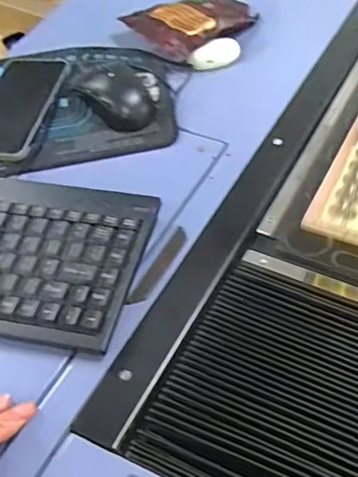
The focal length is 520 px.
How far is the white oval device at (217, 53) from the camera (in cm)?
63.0
